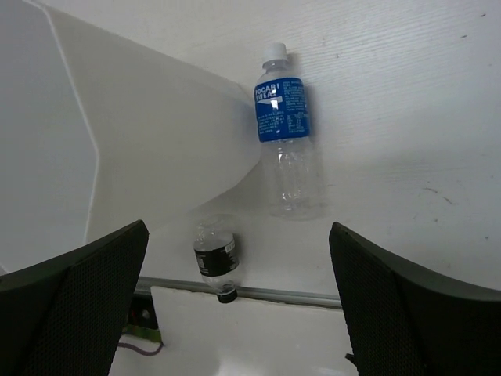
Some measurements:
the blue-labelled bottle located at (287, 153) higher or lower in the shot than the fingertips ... higher
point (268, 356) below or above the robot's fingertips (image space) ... below
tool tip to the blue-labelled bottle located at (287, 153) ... 11.1 inches
